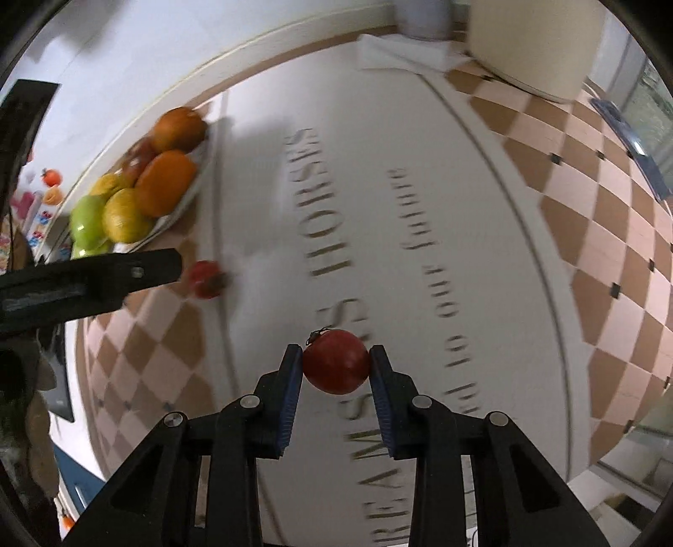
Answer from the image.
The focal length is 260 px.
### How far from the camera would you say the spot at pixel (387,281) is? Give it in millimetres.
159

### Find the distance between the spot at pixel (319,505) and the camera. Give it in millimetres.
135

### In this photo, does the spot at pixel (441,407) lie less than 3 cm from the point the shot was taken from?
no

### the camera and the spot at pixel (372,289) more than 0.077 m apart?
yes

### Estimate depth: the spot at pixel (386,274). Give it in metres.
0.160

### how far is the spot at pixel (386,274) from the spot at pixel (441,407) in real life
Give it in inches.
4.0

